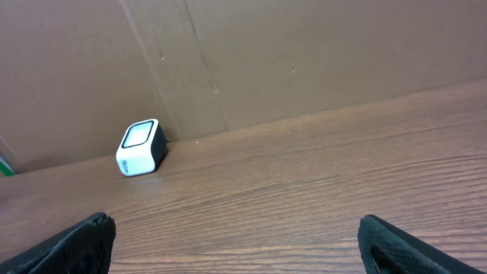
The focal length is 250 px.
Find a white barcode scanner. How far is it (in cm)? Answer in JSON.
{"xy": [142, 148], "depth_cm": 55.2}
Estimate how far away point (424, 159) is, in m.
0.359
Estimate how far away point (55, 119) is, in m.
0.744
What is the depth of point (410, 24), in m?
0.494
